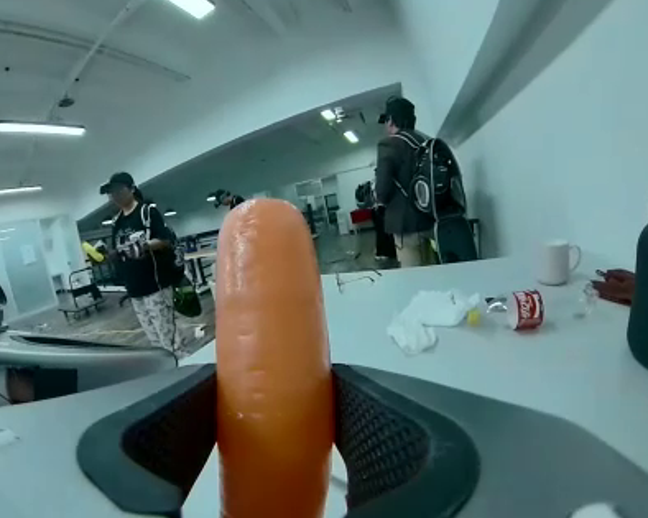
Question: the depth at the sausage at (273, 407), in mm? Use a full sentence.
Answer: The z-distance from the camera to the sausage at (273, 407) is 76 mm.

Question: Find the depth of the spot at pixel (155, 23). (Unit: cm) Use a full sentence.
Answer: The spot at pixel (155, 23) sits 151.7 cm from the camera.

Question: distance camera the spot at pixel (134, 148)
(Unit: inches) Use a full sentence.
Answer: Relative to the camera, the spot at pixel (134, 148) sits at a depth of 116.2 in.

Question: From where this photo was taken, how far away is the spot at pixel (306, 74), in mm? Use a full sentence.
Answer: The camera is separated from the spot at pixel (306, 74) by 2289 mm.

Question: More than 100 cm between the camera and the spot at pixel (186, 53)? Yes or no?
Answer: yes

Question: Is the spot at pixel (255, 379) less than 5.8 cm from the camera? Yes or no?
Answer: no

